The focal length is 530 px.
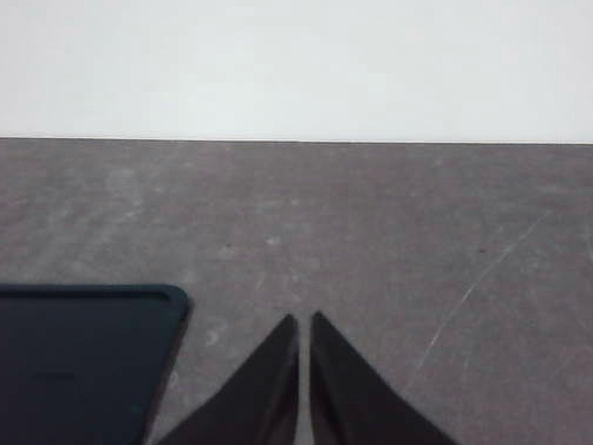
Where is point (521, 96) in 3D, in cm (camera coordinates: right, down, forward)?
(28.9, -16.2, 67.8)

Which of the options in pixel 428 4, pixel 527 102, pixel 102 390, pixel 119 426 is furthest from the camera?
pixel 527 102

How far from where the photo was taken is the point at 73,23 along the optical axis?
2.181 feet

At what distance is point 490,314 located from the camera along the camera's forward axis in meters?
0.390

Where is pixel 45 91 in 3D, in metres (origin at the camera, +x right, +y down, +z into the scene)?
(-0.332, -0.174, 0.707)

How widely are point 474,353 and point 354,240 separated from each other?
0.162 meters

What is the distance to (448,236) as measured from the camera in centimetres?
49.2

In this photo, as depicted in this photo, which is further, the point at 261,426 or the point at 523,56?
the point at 523,56

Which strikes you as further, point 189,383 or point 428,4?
point 428,4

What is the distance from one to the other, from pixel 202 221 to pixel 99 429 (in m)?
0.251

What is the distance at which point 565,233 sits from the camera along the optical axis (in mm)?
496

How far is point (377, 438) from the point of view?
0.244ft

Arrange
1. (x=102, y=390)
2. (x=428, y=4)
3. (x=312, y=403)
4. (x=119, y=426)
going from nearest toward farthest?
(x=312, y=403), (x=119, y=426), (x=102, y=390), (x=428, y=4)

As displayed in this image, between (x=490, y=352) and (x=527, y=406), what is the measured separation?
0.152 ft

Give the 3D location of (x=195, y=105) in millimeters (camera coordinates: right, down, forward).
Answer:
(-134, -156, 705)

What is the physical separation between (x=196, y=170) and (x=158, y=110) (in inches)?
5.29

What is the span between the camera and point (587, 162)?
0.655 meters

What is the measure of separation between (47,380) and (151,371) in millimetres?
62

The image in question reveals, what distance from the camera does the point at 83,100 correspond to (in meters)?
0.710

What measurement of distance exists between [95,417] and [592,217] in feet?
1.548

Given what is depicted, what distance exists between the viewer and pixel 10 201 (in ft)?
1.833

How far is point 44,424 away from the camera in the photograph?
0.301 metres

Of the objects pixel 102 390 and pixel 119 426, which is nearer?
pixel 119 426
